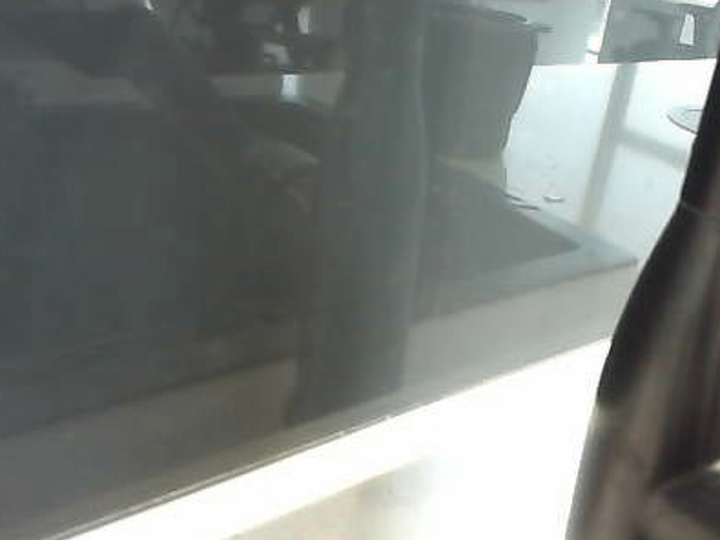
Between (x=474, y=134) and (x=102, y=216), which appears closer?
(x=102, y=216)

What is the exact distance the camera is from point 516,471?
26.8 centimetres

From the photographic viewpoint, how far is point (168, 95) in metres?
0.173

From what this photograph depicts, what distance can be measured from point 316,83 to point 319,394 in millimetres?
87

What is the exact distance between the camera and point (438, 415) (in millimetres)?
251

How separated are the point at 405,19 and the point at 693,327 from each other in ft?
0.322

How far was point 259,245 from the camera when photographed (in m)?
0.200

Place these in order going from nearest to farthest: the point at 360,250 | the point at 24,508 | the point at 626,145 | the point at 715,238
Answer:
1. the point at 715,238
2. the point at 24,508
3. the point at 360,250
4. the point at 626,145

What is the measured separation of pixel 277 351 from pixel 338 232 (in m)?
0.034

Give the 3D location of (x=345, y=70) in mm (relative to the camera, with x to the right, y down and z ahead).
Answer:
(-3, -46, 194)

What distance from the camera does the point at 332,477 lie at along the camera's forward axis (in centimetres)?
22.5

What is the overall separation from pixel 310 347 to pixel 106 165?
0.248ft

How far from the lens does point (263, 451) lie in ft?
0.748

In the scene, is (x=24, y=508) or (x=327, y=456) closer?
(x=24, y=508)

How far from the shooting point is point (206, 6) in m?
0.169

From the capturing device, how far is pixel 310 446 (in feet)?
0.772

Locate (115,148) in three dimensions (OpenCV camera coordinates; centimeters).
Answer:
(-4.8, -2.4, 17.1)

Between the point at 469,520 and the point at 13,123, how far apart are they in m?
0.176

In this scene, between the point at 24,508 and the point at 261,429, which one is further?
the point at 261,429

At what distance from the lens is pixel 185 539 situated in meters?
0.203

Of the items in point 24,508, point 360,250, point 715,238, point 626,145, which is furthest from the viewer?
point 626,145

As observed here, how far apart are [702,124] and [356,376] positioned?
0.383ft

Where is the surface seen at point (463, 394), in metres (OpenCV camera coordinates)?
(0.033, 0.040, 0.264)
